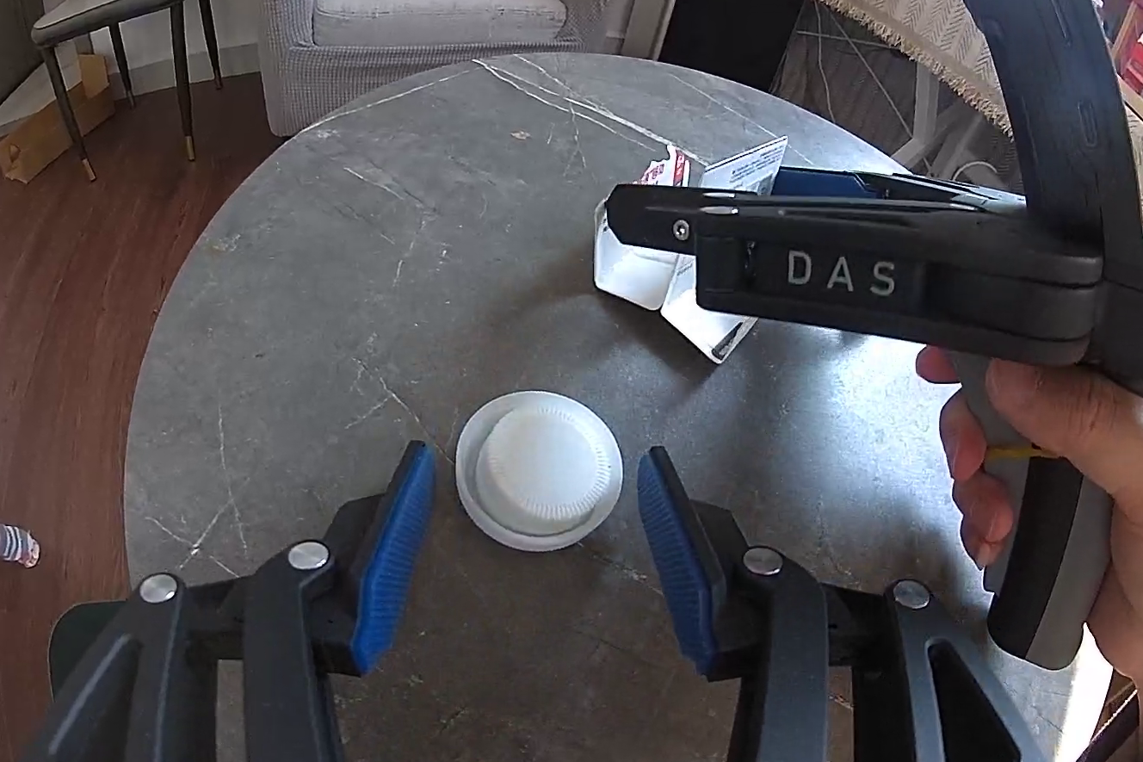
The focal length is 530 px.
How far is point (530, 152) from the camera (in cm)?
22.9
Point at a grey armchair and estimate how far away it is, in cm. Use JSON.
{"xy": [340, 34], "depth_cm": 78.5}
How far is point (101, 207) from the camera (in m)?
0.873
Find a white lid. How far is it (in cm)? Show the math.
Pixel: (540, 473)
Edge pixels: (456, 470), (621, 470)
Size in pixels = 621 - 456 = 165 px
Actual size ~ 4.1 cm
Depth = focal length * actual size / size in pixels = 530 * 4.1 / 165 = 13.2 cm
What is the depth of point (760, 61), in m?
1.427
